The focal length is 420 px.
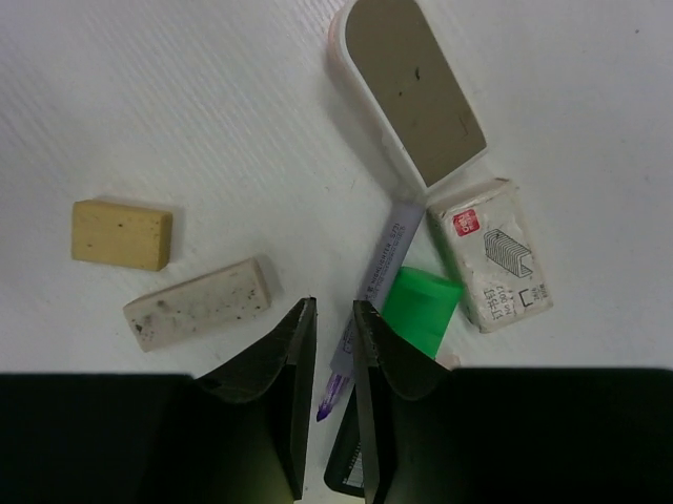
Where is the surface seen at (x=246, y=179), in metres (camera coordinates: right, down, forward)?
(-0.034, -0.028, 0.162)

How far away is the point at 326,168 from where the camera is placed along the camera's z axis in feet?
0.531

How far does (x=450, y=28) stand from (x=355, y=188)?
0.069m

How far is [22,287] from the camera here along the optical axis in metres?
0.167

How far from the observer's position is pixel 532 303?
6.35 inches

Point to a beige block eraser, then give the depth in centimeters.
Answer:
(122, 234), 15.2 centimeters

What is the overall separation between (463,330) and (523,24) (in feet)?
0.404

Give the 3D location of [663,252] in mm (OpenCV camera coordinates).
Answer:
(142, 1, 176)

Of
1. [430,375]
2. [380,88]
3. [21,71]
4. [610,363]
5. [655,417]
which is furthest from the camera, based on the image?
[610,363]

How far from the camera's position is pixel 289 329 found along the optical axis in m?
0.110

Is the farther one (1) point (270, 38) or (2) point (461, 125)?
(1) point (270, 38)

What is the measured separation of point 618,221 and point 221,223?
164 millimetres

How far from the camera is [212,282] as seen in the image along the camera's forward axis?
0.159m

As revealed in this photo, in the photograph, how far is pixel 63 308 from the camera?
170mm

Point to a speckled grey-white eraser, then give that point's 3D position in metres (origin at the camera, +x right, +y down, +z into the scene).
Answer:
(198, 306), at (-0.052, 0.022, 0.161)

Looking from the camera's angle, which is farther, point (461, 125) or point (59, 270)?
point (59, 270)

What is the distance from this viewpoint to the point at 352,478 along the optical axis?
179 mm

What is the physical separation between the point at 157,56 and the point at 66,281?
0.097 m

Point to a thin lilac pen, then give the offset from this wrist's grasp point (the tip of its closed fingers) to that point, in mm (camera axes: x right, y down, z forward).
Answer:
(388, 258), offset (22, -17, 15)

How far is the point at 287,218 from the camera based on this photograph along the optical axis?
16.6 cm
